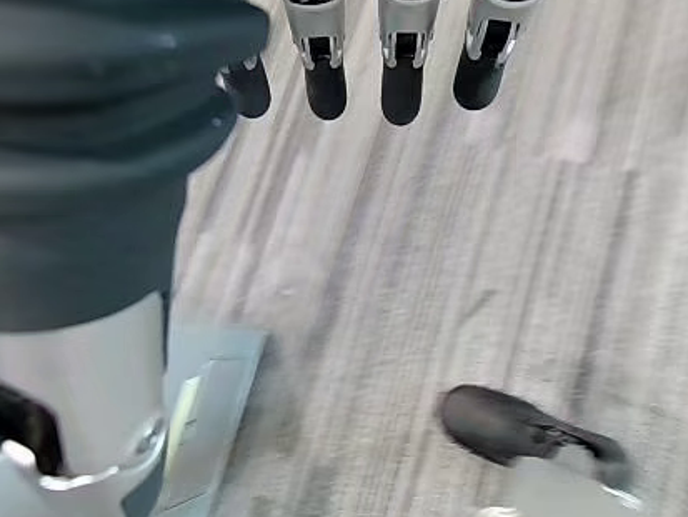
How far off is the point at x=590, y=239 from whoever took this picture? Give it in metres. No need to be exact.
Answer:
0.59
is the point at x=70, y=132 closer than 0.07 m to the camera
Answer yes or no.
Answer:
Yes
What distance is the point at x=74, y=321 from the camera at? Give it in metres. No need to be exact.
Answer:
0.06
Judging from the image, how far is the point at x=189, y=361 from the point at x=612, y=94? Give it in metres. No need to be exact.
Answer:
0.55
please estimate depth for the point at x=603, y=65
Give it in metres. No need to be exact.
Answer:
0.62
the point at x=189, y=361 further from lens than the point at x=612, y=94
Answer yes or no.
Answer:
No
